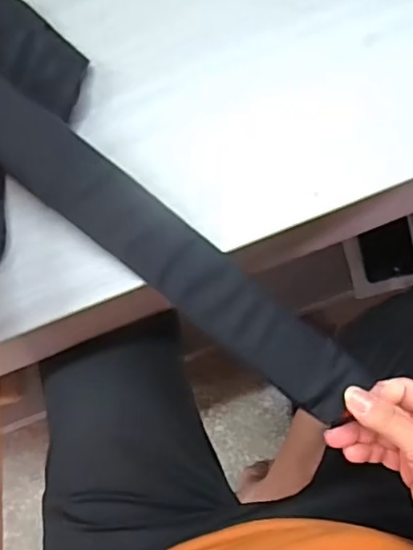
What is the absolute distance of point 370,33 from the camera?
0.438 metres

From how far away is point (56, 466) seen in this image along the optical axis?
0.504 meters

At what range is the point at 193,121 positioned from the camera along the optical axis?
0.431m

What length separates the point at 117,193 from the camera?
1.314ft

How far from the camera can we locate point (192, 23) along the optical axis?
439 mm

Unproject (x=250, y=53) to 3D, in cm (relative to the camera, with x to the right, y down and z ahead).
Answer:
(3.1, -14.7, 43.4)

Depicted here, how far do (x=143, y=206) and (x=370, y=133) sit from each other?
0.538 feet

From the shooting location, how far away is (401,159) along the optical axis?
417 millimetres

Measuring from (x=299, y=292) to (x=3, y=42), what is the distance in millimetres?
606

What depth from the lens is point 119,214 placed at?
1.324 feet

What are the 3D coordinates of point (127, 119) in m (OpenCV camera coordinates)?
(-0.053, -0.103, 0.433)

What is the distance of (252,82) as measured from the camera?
432 mm

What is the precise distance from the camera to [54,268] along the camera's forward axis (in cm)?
41.7

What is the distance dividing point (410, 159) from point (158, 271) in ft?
0.620

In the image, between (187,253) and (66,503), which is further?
(66,503)

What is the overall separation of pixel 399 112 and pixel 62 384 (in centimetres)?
34.2

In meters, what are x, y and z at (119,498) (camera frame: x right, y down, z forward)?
(-0.075, 0.193, 0.485)

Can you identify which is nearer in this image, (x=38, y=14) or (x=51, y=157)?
(x=51, y=157)

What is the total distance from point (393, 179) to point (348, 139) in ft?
0.136

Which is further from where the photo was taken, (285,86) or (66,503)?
(66,503)

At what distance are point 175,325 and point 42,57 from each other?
0.219 m
